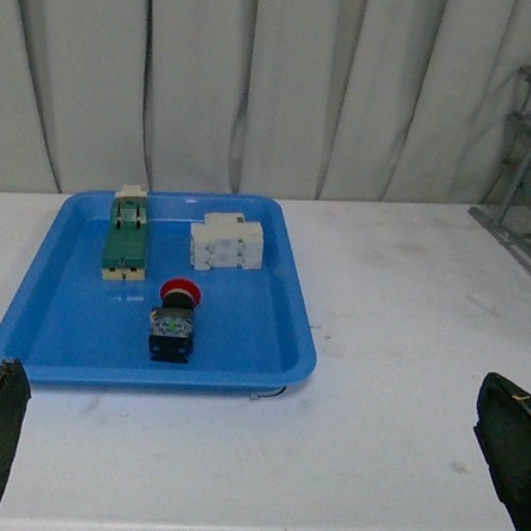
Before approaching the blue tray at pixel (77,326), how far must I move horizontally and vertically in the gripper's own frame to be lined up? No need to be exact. 115 millimeters to the left, then 247 millimeters down
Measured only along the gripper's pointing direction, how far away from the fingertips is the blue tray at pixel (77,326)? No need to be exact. 331 millimeters
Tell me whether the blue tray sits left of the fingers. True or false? true
